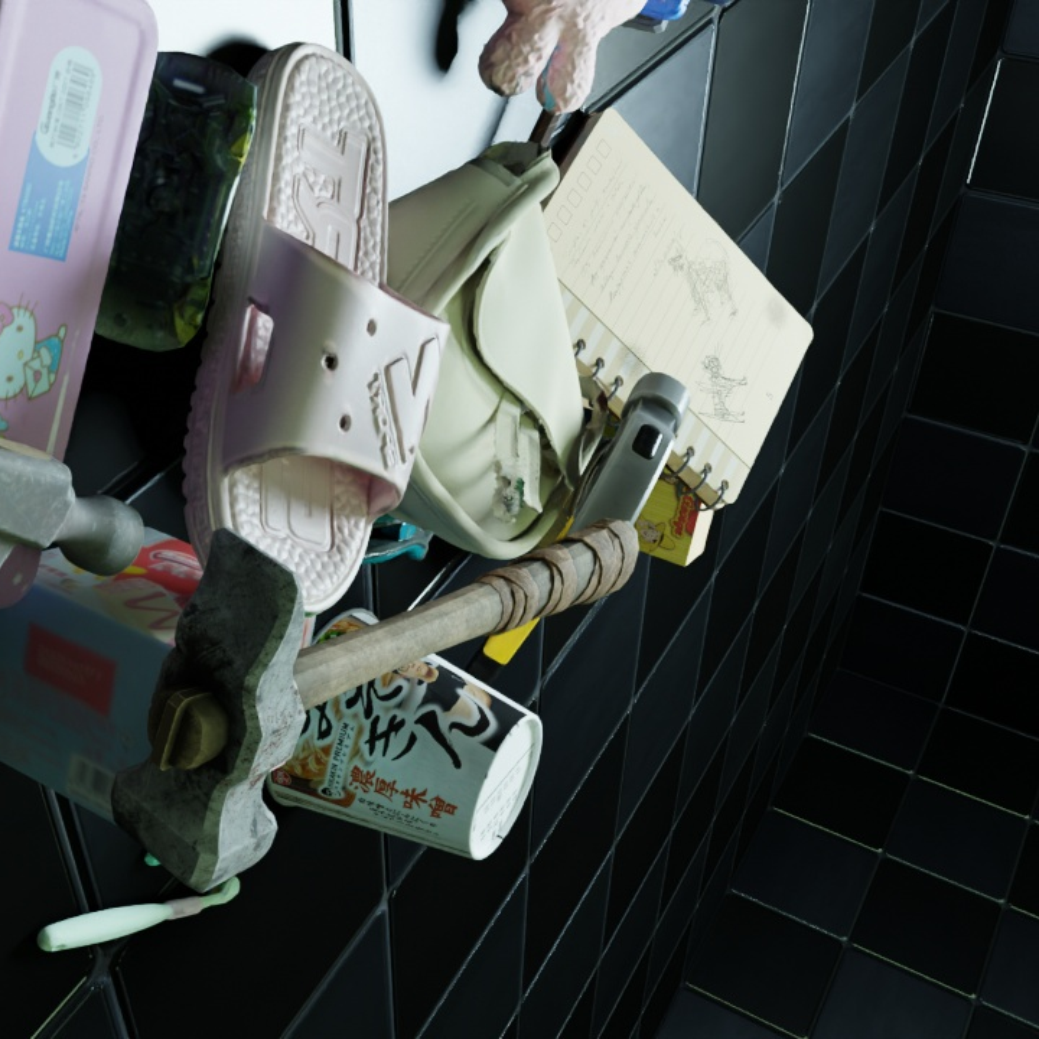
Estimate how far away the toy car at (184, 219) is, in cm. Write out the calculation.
Edge pixels: (213, 59), (145, 350)
Actual span ≈ 10.8 cm
Span in the image = √((213 − 145)² + (350 − 59)²) = 299 px
Focal length ≈ 1320 px
Depth = focal length × actual span / span in the image = 1320 × 10.8 / 299 = 47.7 cm
